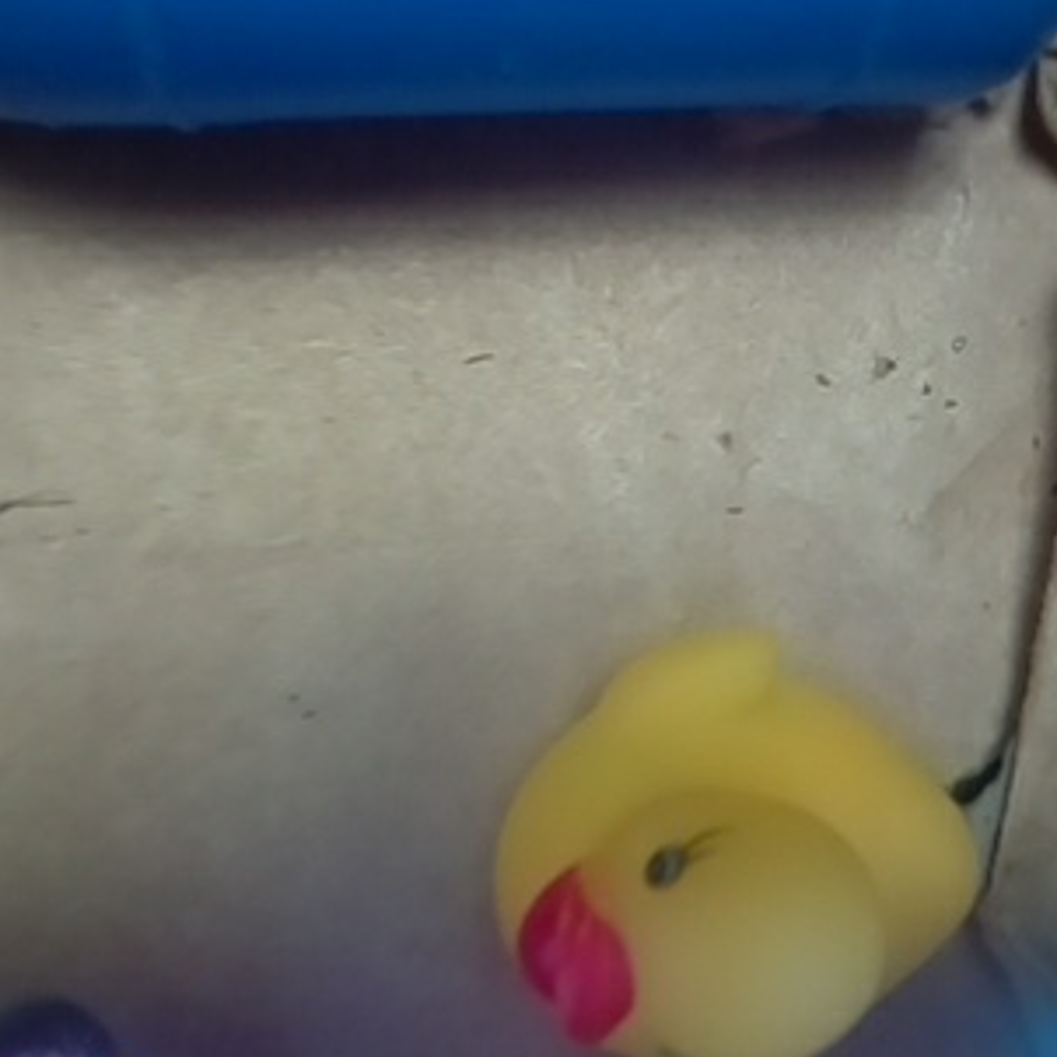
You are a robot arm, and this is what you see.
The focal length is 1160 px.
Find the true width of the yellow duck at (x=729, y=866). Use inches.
Measured across, the yellow duck at (x=729, y=866) comes to 1.1 in.

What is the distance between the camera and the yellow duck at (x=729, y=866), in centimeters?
From where the picture was taken, the yellow duck at (x=729, y=866) is about 6.8 cm away.

